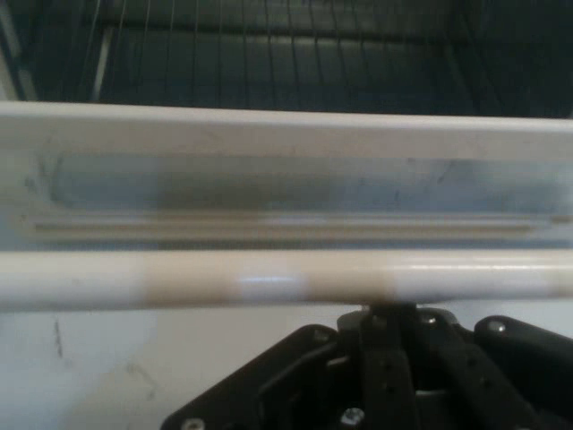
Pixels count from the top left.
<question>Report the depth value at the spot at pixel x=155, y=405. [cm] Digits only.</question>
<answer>35.0</answer>
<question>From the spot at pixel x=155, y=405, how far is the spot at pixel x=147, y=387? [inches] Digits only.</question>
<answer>0.5</answer>
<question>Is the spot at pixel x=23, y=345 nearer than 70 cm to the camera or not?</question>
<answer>yes</answer>
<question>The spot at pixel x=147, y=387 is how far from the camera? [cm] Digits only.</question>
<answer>35.6</answer>
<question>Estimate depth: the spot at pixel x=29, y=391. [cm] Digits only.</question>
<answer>34.7</answer>
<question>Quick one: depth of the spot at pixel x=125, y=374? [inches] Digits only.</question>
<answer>14.2</answer>
